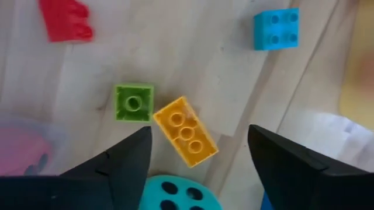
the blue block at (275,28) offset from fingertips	Right 0.064 m / up 0.059 m / forward 0.073 m
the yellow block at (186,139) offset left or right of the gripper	Left 0.010 m
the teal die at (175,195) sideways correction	Left 0.020 m
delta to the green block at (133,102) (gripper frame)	Left 0.054 m / up 0.001 m / forward 0.054 m
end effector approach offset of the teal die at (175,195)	0.034 m
